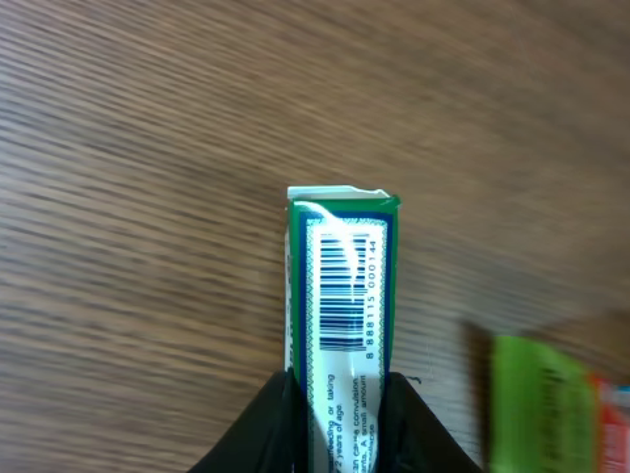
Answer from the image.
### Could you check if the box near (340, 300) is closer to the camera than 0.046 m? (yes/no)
No.

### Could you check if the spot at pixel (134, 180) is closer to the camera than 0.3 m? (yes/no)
Yes.

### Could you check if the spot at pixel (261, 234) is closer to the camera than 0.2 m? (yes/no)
Yes.

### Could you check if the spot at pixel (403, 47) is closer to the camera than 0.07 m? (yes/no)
No.

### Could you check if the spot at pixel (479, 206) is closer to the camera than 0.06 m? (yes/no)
No.

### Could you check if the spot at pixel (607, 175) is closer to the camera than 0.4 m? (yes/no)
Yes.

